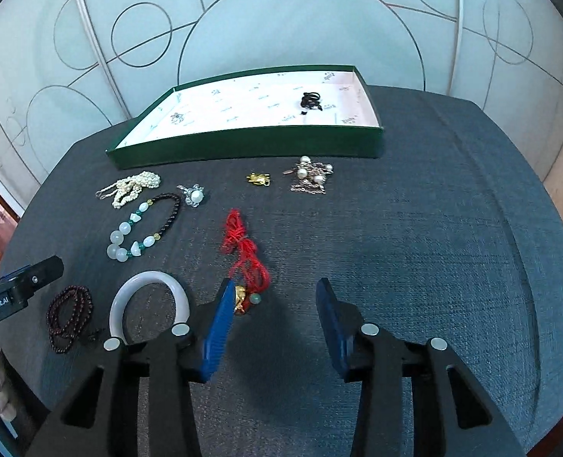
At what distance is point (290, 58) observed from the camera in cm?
34.2

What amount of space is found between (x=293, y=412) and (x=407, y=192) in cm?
18.5

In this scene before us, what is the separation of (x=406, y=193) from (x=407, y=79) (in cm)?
33.2

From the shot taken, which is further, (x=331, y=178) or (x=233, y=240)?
(x=331, y=178)

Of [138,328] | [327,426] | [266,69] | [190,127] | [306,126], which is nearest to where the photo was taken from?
[327,426]

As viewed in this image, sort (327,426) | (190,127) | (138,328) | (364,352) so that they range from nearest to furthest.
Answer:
(364,352), (327,426), (138,328), (190,127)

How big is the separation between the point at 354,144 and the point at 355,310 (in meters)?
0.160

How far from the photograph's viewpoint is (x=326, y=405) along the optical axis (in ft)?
0.328

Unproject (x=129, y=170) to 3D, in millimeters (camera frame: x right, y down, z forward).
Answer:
(-200, -76, 260)

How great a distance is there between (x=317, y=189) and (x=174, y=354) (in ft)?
0.538

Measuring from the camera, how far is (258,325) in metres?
0.134

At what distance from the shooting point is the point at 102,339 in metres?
0.130

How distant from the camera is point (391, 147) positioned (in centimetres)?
21.9

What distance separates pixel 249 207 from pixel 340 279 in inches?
3.66

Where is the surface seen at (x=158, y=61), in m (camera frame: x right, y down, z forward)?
(-0.243, -0.332, 0.335)

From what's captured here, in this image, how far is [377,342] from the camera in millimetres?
68

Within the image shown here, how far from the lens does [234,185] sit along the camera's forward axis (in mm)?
209

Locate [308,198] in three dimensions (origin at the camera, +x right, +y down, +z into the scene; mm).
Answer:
(22, -24, 189)

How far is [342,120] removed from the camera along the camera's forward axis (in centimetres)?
25.5

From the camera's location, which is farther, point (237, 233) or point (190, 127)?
point (190, 127)

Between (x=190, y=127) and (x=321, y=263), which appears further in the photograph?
(x=190, y=127)

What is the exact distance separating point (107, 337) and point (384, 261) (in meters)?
0.213

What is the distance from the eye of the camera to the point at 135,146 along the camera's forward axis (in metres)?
0.227
